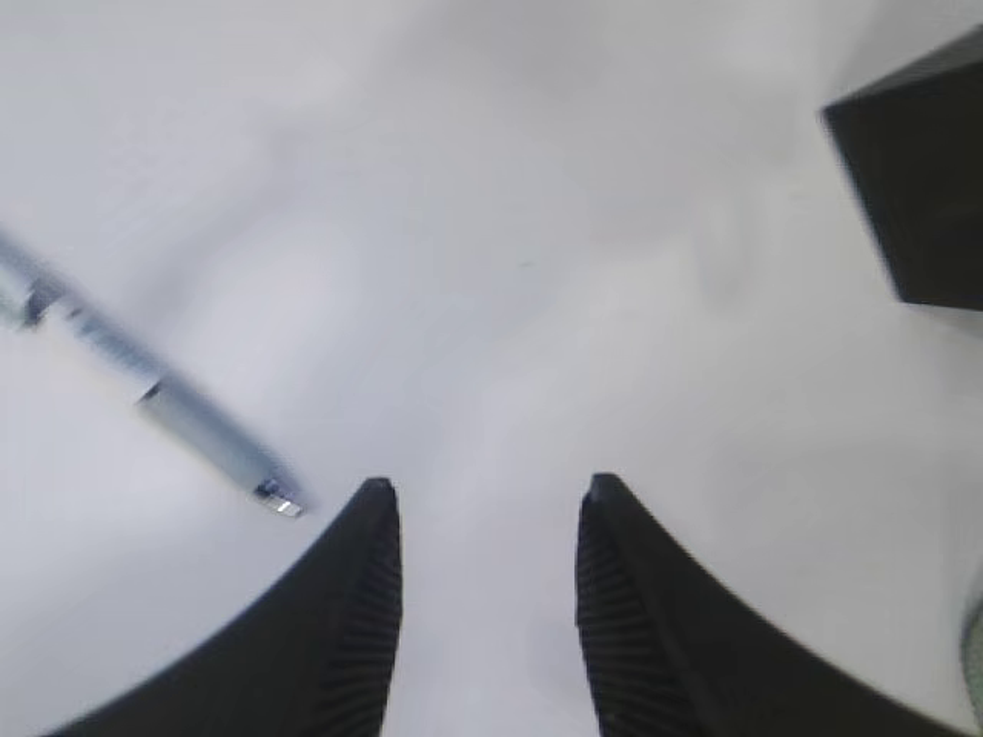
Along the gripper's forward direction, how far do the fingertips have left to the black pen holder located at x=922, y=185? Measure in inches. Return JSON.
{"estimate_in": 4.5}
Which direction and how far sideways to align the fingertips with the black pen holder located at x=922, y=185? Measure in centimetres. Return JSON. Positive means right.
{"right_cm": 12.7}
